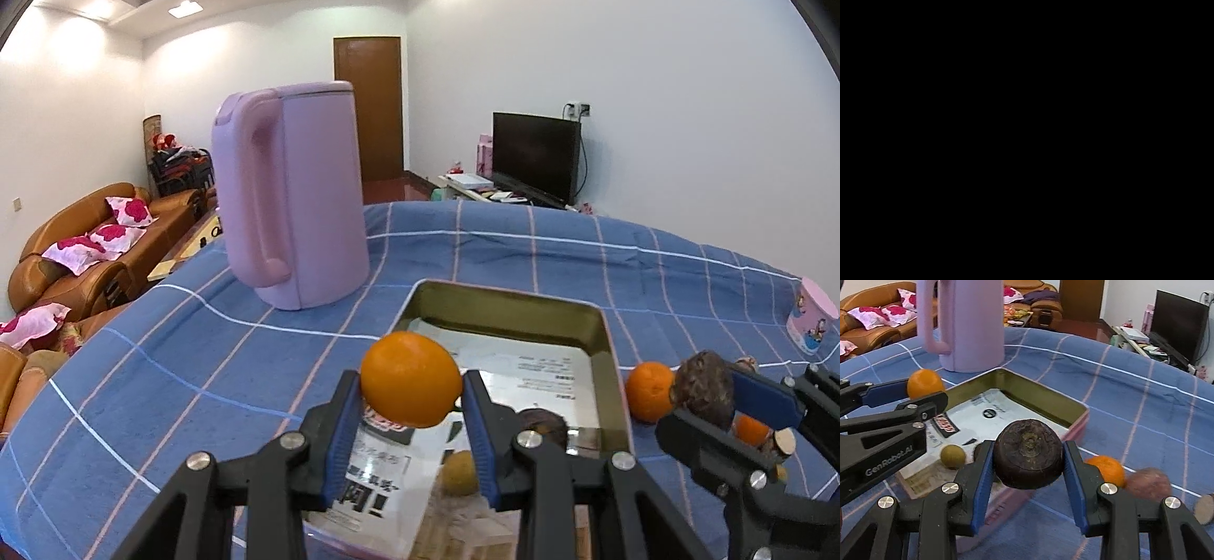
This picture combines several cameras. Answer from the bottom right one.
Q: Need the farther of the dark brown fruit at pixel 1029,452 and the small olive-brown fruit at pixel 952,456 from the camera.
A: the small olive-brown fruit
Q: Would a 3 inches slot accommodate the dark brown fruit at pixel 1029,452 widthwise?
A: yes
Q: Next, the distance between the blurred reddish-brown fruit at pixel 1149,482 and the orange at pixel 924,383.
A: 8.3 inches
